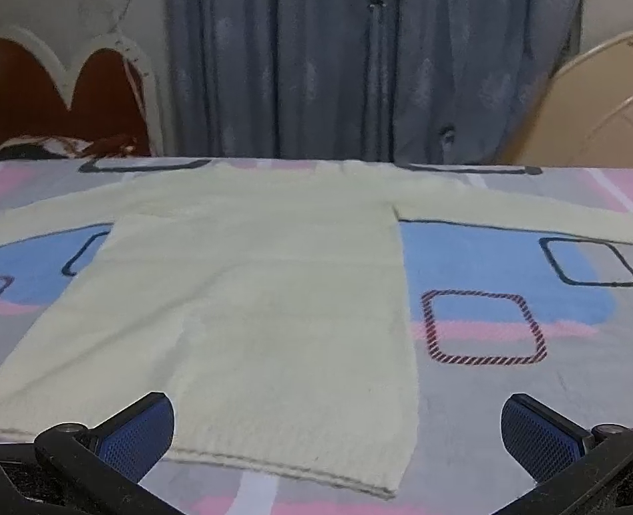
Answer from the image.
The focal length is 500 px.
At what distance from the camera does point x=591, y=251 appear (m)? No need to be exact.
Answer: approx. 0.48 m
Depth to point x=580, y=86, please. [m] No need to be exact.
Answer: approx. 1.34 m
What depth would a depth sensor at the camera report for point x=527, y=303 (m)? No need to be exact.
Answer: approx. 0.40 m
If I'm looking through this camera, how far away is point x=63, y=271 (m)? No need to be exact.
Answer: approx. 0.48 m
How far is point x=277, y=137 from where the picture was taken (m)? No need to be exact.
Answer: approx. 1.54 m
